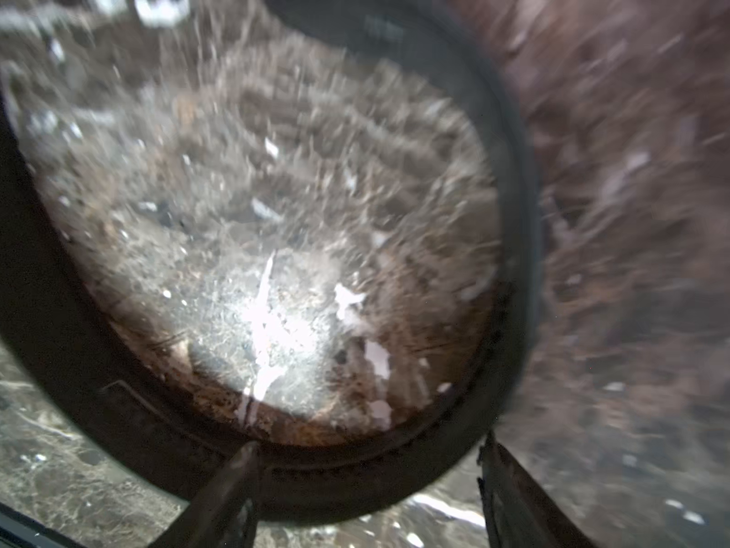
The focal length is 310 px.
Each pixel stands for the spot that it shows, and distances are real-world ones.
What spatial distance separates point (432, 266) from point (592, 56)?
0.076 metres

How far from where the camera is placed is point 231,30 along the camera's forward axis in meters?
0.111

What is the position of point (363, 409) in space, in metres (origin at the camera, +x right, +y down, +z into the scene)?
(0.000, 0.050, 0.122)

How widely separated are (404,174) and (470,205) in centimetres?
2.4

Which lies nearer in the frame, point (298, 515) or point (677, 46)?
point (677, 46)

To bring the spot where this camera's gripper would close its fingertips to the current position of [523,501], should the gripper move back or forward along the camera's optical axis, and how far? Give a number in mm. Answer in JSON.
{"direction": "back", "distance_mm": 27}

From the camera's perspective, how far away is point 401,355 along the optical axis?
0.116m

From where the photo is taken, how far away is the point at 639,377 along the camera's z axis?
0.335 ft

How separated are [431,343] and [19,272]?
0.560 ft

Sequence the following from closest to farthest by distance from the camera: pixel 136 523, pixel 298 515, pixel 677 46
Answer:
pixel 677 46 → pixel 298 515 → pixel 136 523

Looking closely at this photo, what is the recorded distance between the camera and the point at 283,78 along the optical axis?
0.110 m

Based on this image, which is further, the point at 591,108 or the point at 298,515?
the point at 298,515

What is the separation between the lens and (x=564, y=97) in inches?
3.75

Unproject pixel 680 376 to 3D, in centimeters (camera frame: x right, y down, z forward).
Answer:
(10.5, 3.2, 10.0)

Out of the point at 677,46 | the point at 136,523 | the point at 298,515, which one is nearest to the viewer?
the point at 677,46

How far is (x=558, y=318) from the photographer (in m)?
0.104

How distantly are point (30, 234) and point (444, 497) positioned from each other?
0.200 m

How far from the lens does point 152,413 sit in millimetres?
135

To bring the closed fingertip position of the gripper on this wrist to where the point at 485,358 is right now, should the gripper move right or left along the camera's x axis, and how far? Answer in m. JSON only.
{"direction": "right", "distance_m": 0.041}

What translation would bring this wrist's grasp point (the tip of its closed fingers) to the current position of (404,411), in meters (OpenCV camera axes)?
(0.013, -0.002, 0.025)

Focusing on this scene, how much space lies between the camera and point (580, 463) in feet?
0.360

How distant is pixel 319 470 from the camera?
124 millimetres

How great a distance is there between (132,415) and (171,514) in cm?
5.3

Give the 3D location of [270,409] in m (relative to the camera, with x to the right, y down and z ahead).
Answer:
(-0.040, 0.054, 0.130)

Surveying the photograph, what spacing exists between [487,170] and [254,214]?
0.085 metres

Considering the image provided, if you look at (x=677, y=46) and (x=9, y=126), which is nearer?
(x=677, y=46)

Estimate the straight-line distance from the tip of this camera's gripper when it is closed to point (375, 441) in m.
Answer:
0.030
